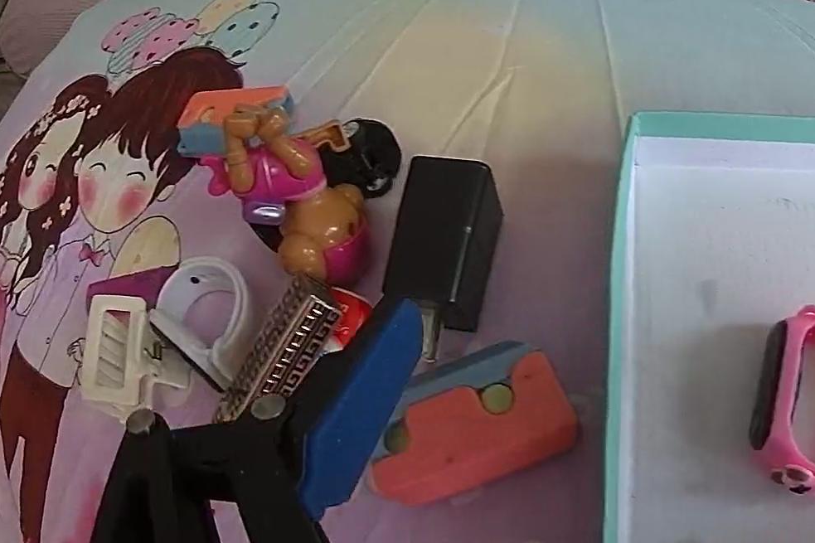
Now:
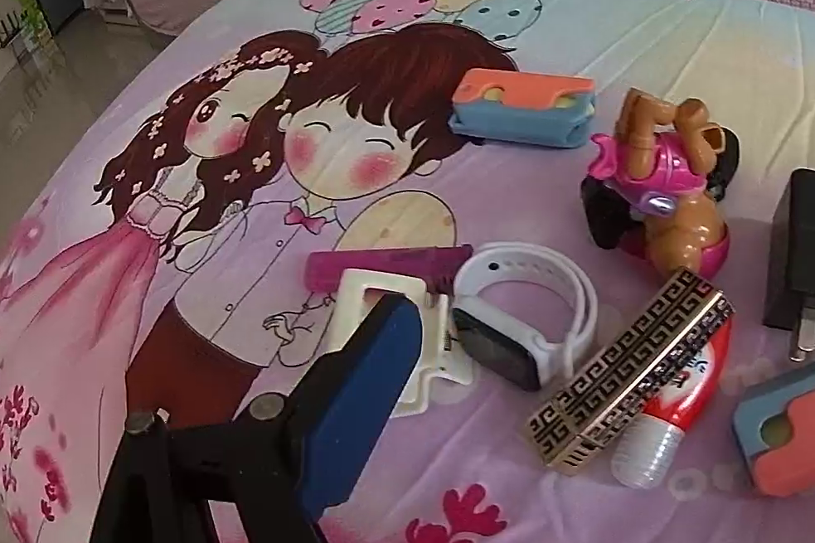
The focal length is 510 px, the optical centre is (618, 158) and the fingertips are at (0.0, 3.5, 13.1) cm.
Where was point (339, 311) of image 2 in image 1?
[89, 335]
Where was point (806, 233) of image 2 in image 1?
[404, 229]
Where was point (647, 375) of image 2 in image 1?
[266, 378]
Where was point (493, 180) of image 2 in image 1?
[209, 197]
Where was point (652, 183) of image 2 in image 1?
[256, 194]
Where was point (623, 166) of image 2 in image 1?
[228, 182]
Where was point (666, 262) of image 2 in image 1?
[289, 267]
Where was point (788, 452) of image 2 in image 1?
[406, 460]
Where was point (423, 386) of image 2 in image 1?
[145, 391]
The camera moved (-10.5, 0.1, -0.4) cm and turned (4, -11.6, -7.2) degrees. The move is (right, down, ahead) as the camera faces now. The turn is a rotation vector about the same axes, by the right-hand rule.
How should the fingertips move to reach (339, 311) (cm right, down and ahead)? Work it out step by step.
Match in image 1: (89, 335)
Lens distortion: too large to triangulate
Depth ≈ 15.7 cm
Right of the camera ≈ -10.0 cm
Down from the camera ≈ 5.5 cm
Offset = (right, down, depth) - fingertips = (-10.0, 5.5, 15.7) - (0.0, 3.5, 13.1) = (-10.0, 2.0, 2.6) cm
Is that point where the fingertips would close? no
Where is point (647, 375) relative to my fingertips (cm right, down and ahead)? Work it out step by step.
Match in image 1: (266, 378)
Lens distortion: too large to triangulate
Depth ≈ 14.6 cm
Right of the camera ≈ 0.9 cm
Down from the camera ≈ 6.6 cm
Offset = (right, down, depth) - fingertips = (0.9, 6.6, 14.6) - (0.0, 3.5, 13.1) = (0.9, 3.1, 1.5) cm
Is that point where the fingertips would close? no
